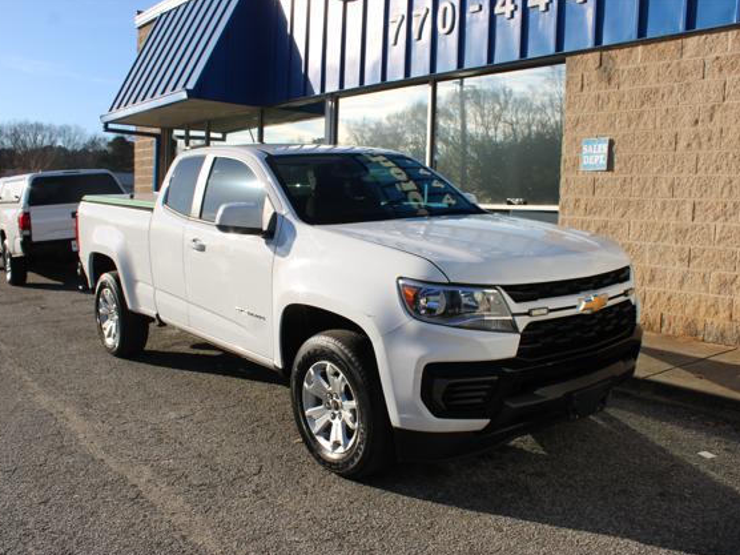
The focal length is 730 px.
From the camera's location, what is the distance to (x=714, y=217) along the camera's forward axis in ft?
23.3

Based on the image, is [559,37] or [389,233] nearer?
[389,233]

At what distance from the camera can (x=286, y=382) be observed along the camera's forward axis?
19.7 ft

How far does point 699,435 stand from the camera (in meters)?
4.77

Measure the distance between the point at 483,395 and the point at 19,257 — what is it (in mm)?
11155

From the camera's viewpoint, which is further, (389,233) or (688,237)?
(688,237)

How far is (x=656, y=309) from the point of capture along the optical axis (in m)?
7.61

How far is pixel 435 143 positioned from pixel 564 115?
7.36ft

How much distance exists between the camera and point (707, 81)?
7.04 m

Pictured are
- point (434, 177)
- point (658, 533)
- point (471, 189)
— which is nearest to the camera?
point (658, 533)

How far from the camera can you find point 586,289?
389 cm

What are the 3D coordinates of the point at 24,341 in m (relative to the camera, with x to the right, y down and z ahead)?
(-3.68, 0.68, 7.79)

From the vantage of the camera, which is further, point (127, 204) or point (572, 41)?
point (572, 41)

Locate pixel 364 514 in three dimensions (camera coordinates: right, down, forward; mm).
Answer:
(-30, 1172, 3633)

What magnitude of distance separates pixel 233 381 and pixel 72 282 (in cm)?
817

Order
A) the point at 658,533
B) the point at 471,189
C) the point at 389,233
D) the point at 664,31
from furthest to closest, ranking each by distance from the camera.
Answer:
1. the point at 471,189
2. the point at 664,31
3. the point at 389,233
4. the point at 658,533

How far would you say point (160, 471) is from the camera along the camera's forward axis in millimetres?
4166

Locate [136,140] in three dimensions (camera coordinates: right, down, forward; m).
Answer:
(-6.04, -3.54, 18.96)

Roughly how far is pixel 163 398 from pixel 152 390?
263 millimetres

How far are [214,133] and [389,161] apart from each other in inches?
439

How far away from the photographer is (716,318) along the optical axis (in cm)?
712

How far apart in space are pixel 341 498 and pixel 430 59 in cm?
715

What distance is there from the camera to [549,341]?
12.0 ft
